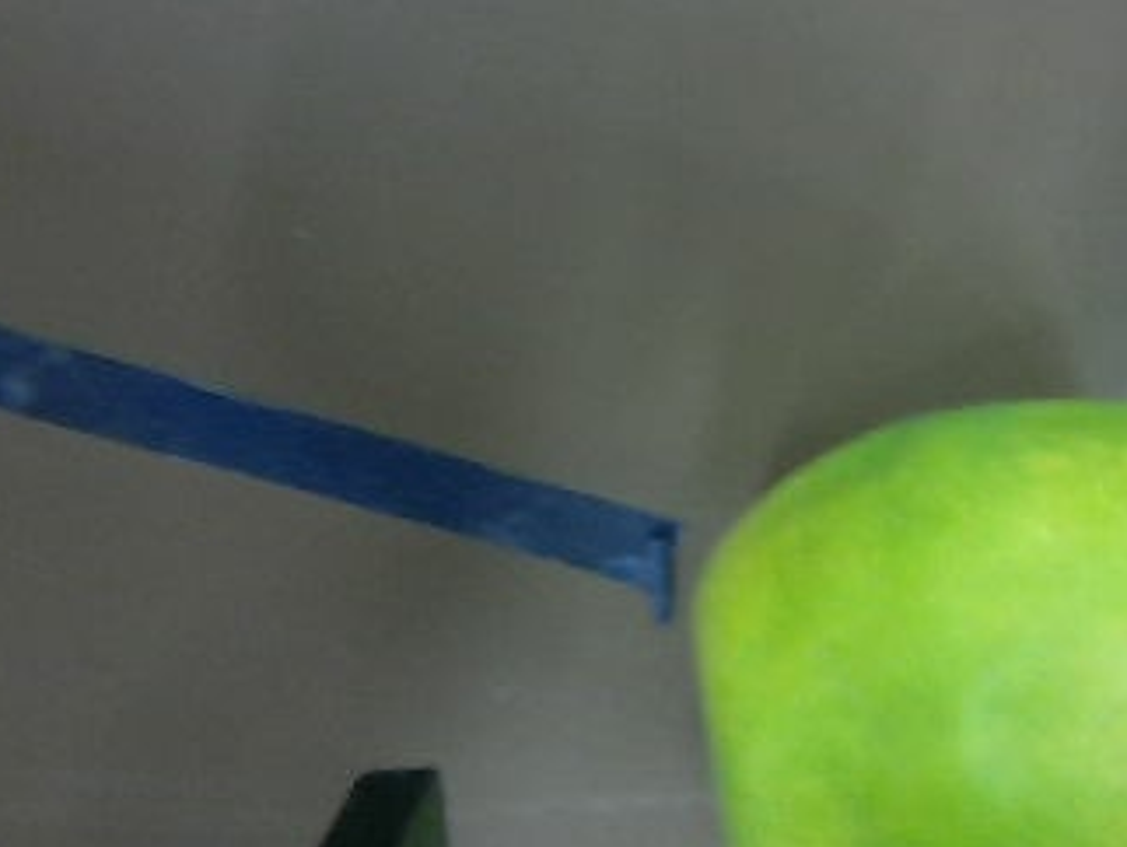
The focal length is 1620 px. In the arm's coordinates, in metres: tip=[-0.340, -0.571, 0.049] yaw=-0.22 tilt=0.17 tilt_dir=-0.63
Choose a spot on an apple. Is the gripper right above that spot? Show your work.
Apple: pixel (1048, 736)
Going straight down, the gripper lands at: (907, 744)
Error right in the image ≈ 0.014 m
Error up in the image ≈ 0.001 m
Image right, in the arm's axes = (cos(yaw), sin(yaw)) = (cos(-0.22), sin(-0.22)) = (0.976, -0.218)
Image up, in the arm's axes = (-sin(yaw), cos(yaw)) = (0.218, 0.976)
Move = error right × image right + error up × image up = 0.014 × (0.976, -0.218) + 0.001 × (0.218, 0.976) = (0.014, -0.002) m
New position = tip + move = (-0.340, -0.571) + (0.014, -0.002) = (-0.326, -0.573) m
Distance to move = √(0.014² + (-0.002)²) = 0.014 m
Lined up (within 0.02 m)? 0.014 < 0.02, so yes
